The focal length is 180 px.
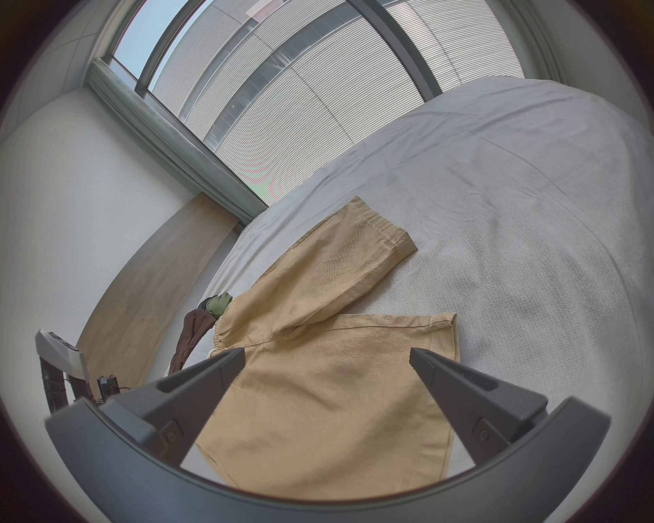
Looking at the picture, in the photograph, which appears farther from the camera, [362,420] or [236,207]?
[236,207]

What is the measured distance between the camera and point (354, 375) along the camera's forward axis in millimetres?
154

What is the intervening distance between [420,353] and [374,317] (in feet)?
0.331

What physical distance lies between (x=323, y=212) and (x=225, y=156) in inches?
44.79

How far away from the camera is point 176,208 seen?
3.333 feet

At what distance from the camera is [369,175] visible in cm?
43.1

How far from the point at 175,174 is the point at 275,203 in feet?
2.890

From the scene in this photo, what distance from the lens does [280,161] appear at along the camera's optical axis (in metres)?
1.091

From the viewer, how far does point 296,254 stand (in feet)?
1.152

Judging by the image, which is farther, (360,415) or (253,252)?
(253,252)

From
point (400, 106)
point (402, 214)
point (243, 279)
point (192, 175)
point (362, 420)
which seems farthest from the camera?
point (192, 175)

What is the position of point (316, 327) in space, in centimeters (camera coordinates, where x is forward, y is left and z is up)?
(21.9, 1.2, -8.5)

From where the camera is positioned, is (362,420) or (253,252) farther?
(253,252)

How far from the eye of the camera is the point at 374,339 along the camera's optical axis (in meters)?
0.163

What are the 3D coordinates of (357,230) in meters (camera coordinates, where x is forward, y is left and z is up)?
(0.297, -0.053, 0.053)

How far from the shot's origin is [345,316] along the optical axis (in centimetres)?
20.1

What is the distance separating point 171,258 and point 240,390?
101.1cm

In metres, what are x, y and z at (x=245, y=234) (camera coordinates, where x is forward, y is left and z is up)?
(1.168, 0.567, 0.189)

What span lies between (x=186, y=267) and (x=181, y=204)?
535mm

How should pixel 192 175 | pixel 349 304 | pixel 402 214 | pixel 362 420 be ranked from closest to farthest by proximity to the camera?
pixel 362 420, pixel 349 304, pixel 402 214, pixel 192 175

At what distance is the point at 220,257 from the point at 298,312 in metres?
1.157

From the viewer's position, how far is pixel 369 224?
0.292 m

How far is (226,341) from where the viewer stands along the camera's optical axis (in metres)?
0.338
